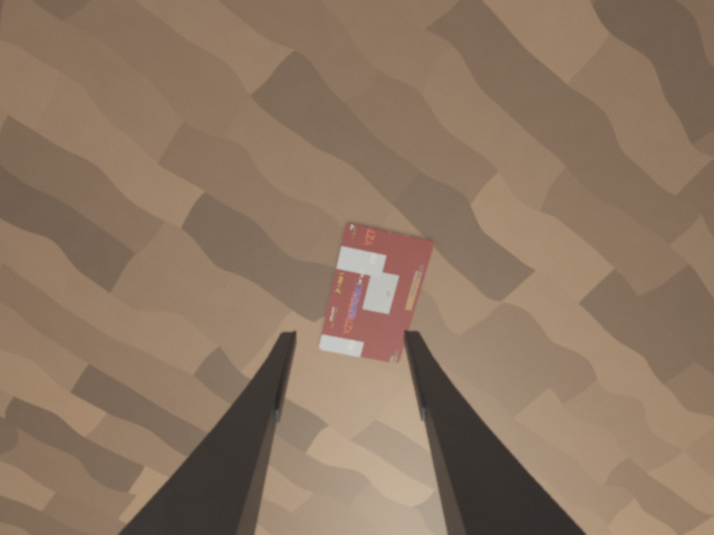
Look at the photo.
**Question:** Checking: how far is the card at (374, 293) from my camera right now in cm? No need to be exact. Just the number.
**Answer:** 27

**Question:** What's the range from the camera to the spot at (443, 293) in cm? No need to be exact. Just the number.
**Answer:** 28

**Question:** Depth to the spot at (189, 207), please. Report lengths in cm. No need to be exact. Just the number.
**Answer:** 25

